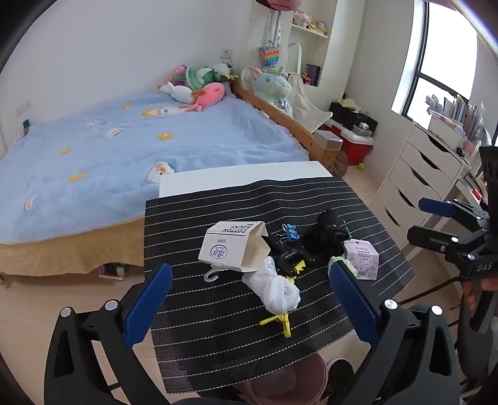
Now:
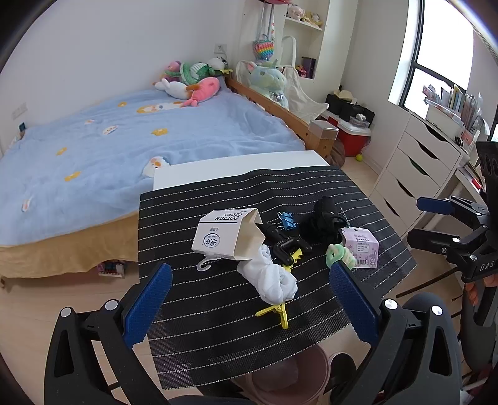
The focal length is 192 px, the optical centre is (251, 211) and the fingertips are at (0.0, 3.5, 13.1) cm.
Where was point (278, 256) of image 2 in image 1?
[282, 267]
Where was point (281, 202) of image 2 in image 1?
[285, 214]
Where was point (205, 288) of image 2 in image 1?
[211, 297]
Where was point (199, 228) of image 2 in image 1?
[206, 239]
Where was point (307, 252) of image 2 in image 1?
[309, 264]
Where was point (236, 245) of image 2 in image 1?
[243, 257]
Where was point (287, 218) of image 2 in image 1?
[291, 230]
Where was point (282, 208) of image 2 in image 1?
[286, 220]
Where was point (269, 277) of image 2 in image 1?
[273, 288]
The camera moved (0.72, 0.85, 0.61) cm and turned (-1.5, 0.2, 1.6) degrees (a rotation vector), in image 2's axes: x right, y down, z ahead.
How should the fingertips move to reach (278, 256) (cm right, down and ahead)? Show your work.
Same point in image 1: (282, 267)
Lens distortion: small
Corrected for the turn = (282, 267) rotated by (1.5, -0.2, -1.6) degrees = (283, 261)
Disparity in x = 283 - 278 = 5 px, too small to triangulate
Depth by eye: about 22.3 cm
Right of the camera: about 3.2 cm
Down from the camera: about 5.4 cm
Offset = (right, down, depth) - fingertips = (3.2, 5.4, 22.3) - (0.0, 3.5, 13.1) = (3.2, 1.9, 9.2) cm
Between the fingers? no
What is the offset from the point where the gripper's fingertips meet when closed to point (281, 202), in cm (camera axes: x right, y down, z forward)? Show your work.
Same point in image 1: (285, 214)
Lens distortion: small
Corrected for the turn = (285, 214) rotated by (1.5, -0.2, -1.6) degrees = (284, 208)
Disparity in y = 208 - 202 = 6 px, too small to triangulate
Depth by eye: about 30.6 cm
Right of the camera: about 4.9 cm
Down from the camera: about -1.3 cm
Offset = (right, down, depth) - fingertips = (4.9, -1.3, 30.6) - (0.0, 3.5, 13.1) = (4.9, -4.8, 17.5) cm
Between the fingers? no
